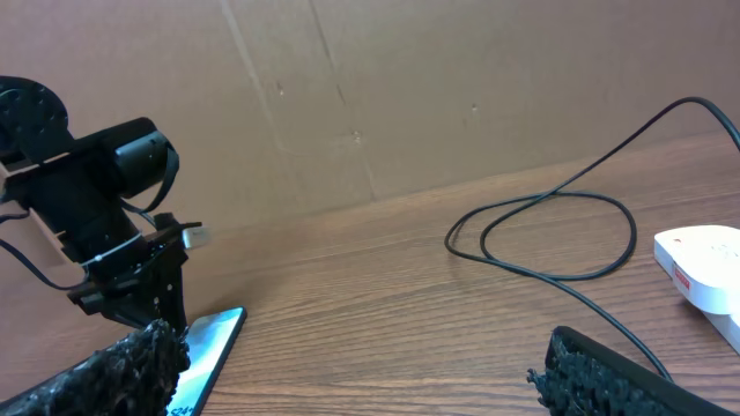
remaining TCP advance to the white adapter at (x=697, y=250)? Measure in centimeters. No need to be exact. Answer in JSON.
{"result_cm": 18}
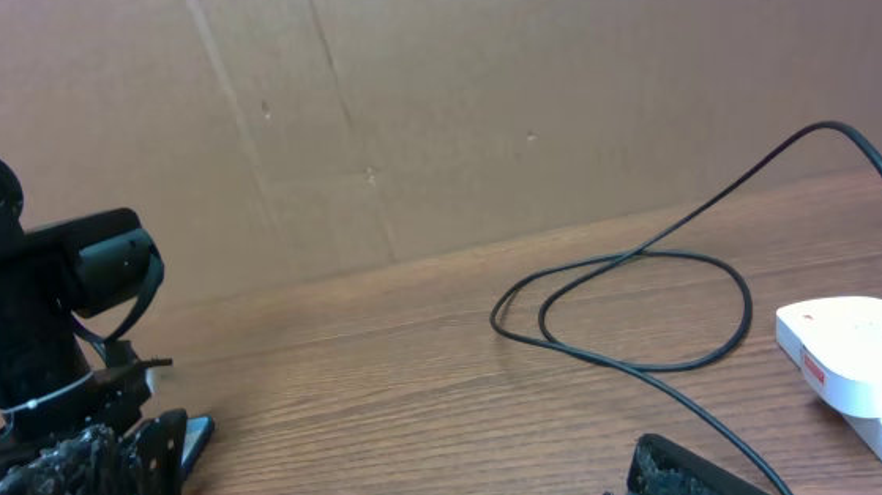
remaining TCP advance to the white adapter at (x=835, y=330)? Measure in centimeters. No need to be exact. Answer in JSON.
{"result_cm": 18}
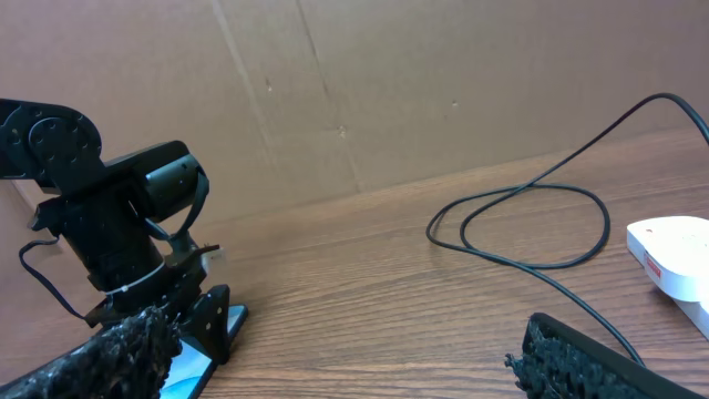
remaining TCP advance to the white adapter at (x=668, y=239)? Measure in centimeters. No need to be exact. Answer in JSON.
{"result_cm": 18}
